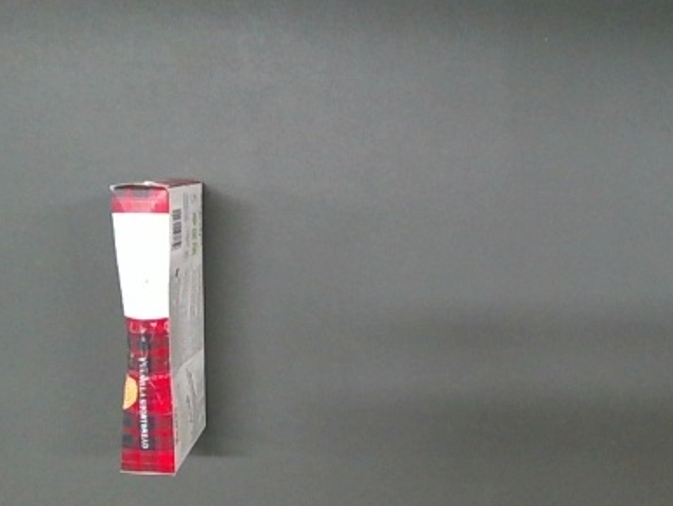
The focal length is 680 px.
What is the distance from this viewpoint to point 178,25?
0.519 meters

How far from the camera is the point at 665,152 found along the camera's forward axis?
0.515m

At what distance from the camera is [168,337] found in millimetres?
452

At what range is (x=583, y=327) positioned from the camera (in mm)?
533

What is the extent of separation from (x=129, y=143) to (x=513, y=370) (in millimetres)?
350

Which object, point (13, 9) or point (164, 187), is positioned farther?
point (13, 9)

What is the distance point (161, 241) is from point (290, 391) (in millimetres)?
178

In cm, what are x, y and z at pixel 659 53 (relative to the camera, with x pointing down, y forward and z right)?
(-14.9, 50.7, 24.3)

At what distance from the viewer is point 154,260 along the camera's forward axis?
44.3 centimetres

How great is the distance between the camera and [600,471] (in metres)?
0.547

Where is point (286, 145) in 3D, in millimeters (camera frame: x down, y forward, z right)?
(-81, 527, -37)

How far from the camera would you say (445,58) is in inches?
20.24

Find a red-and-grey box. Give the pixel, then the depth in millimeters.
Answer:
(159, 325), 450 millimeters

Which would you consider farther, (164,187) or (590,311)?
(590,311)

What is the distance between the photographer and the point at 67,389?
1.821 feet

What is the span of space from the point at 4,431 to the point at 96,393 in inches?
3.37

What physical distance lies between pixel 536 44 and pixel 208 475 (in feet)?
1.411
